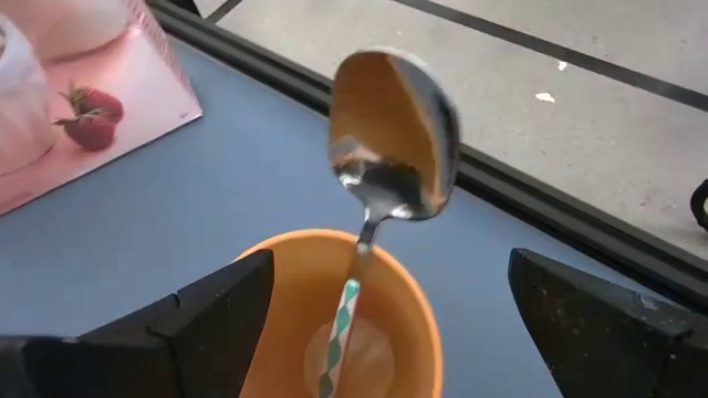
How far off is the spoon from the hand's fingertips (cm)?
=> 4.3 centimetres, roughly.
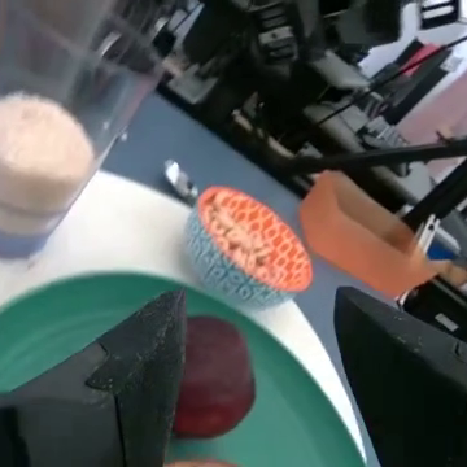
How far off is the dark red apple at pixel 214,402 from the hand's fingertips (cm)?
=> 12.2 centimetres, roughly.
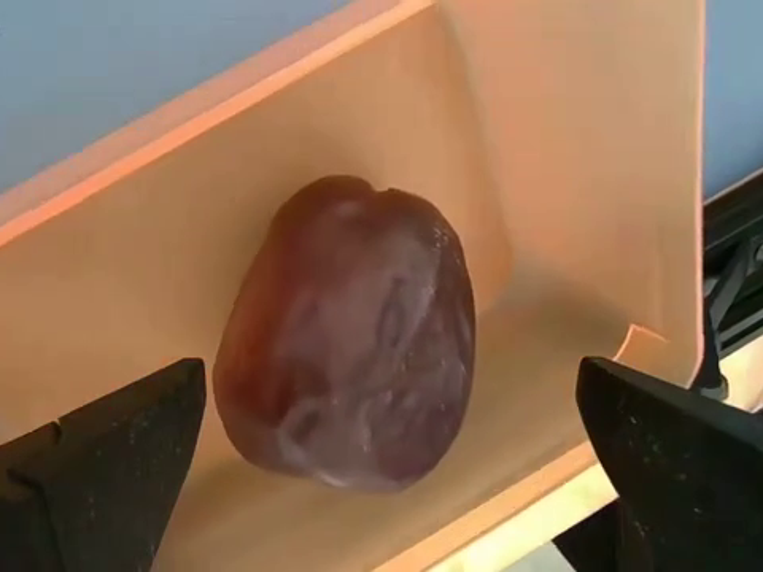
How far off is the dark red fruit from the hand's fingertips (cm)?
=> 1.9 centimetres, roughly.
